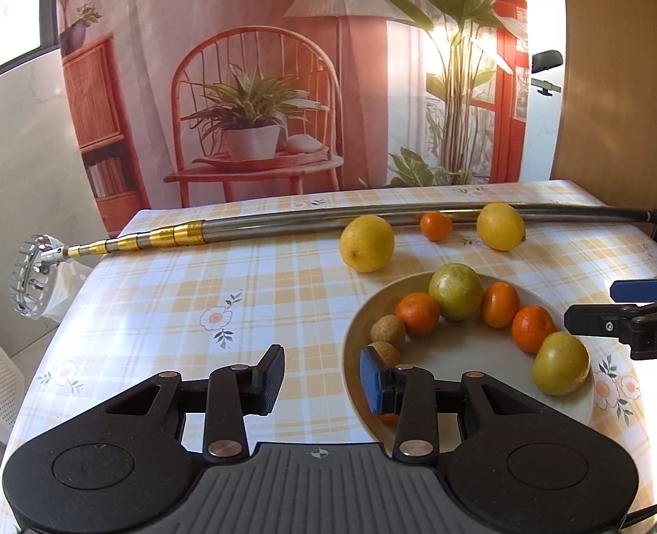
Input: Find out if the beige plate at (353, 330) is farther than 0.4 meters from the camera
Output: No.
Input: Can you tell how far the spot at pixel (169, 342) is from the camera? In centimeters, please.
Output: 26.0 centimeters from the camera.
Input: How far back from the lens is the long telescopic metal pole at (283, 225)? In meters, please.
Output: Its depth is about 0.387 meters.
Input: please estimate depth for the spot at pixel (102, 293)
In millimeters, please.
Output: Around 320 millimeters.
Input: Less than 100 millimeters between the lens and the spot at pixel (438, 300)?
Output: No.
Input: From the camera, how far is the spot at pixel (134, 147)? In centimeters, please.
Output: About 69.7 centimeters from the camera.
